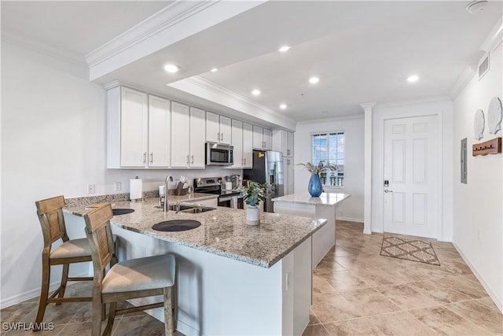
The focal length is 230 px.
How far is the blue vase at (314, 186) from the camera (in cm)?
360.2
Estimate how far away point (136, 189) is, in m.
3.082
